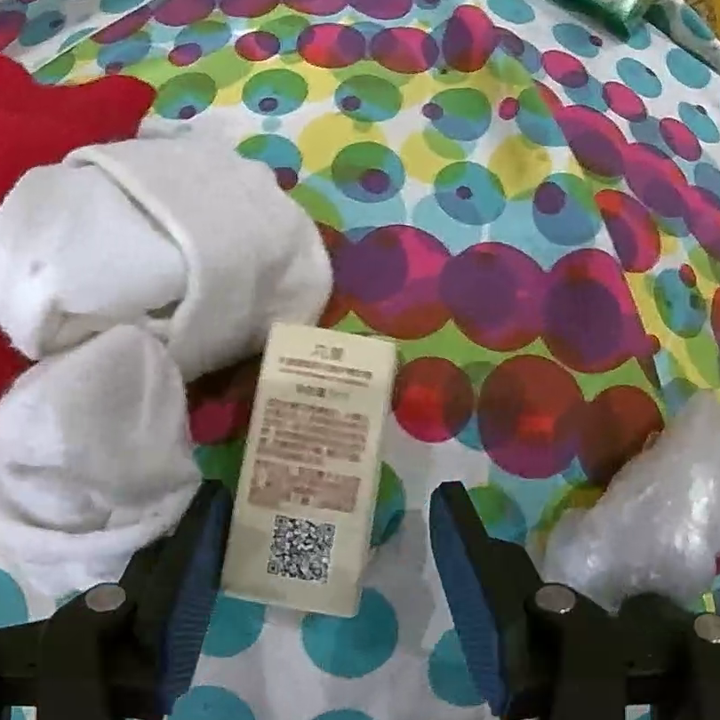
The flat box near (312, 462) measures 2.9 centimetres across.
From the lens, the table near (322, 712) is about 11.9 centimetres away.
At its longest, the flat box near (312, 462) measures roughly 6.1 centimetres.
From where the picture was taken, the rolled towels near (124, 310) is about 9.4 centimetres away.
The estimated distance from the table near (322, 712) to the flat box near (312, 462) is 7.1 centimetres.
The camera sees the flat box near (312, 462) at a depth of 11.3 centimetres.
